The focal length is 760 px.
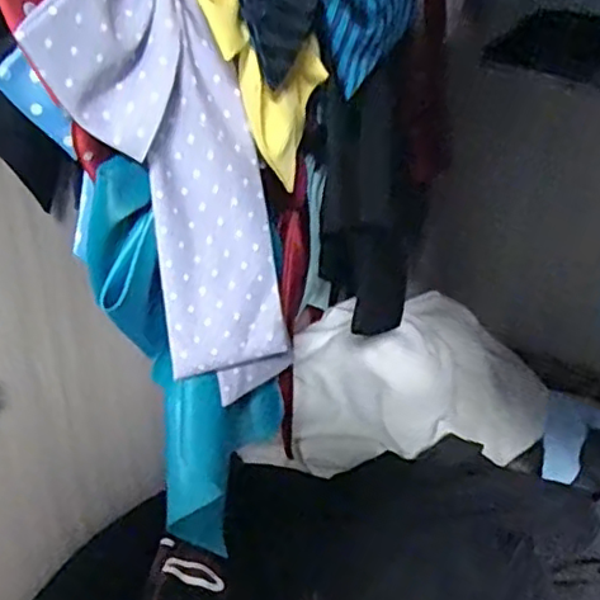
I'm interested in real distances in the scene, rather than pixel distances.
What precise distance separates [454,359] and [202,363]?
12.84 inches

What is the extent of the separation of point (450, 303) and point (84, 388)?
375 mm

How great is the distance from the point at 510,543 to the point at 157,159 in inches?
11.10

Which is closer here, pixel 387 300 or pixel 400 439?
pixel 387 300

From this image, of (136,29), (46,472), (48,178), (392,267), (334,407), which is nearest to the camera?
(136,29)

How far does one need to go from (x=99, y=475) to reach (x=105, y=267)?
19.9 centimetres

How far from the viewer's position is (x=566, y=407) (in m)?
0.640

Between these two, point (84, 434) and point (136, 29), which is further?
point (84, 434)

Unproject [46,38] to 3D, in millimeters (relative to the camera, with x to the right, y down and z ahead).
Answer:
(-90, -92, 268)

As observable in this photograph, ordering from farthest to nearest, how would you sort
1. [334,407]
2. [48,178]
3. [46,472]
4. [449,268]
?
[449,268] → [334,407] → [46,472] → [48,178]

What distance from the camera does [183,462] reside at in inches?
15.50

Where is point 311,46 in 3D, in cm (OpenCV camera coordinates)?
(0.6, -12.7, 38.6)

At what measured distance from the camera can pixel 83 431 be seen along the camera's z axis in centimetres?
45.6

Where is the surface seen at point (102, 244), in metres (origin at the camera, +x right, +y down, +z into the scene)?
(-0.084, -0.024, 0.318)

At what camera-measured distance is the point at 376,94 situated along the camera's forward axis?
43.3 cm

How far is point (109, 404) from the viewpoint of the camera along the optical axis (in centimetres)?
46.9

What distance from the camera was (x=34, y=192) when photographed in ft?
1.223

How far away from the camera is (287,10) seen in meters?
0.327

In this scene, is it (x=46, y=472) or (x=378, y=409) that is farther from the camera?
(x=378, y=409)

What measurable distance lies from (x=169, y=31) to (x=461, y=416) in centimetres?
39.3

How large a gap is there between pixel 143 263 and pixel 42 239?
94 millimetres

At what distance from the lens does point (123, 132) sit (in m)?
0.301

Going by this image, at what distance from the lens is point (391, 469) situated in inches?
18.05
